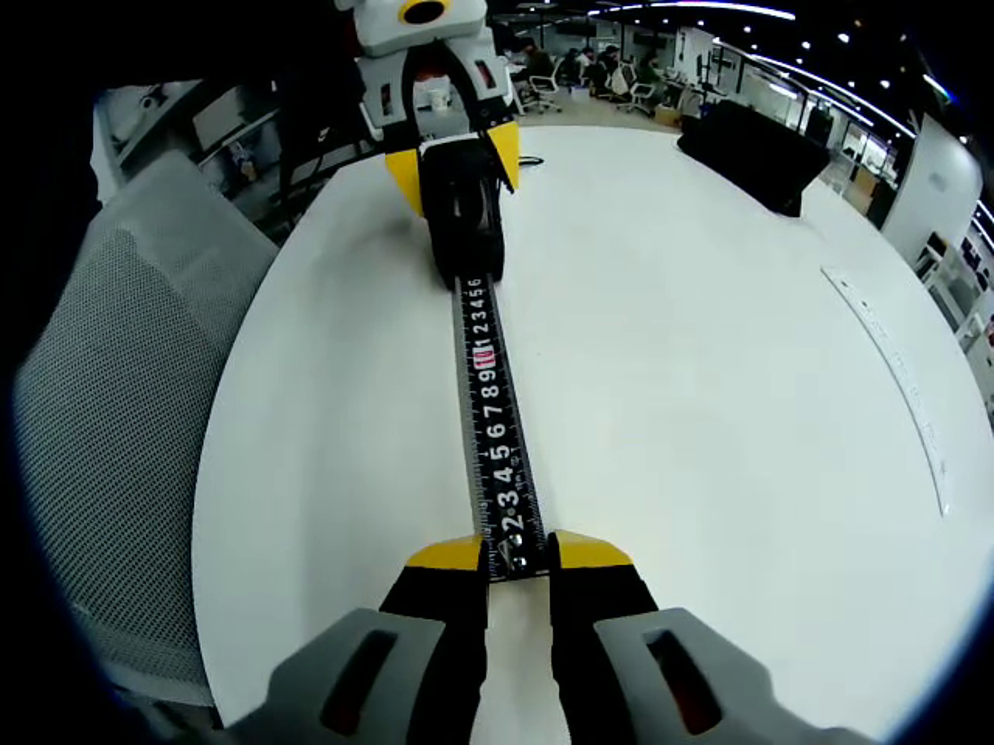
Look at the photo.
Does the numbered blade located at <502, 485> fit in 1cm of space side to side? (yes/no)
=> No
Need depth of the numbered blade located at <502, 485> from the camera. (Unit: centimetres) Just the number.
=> 13.0
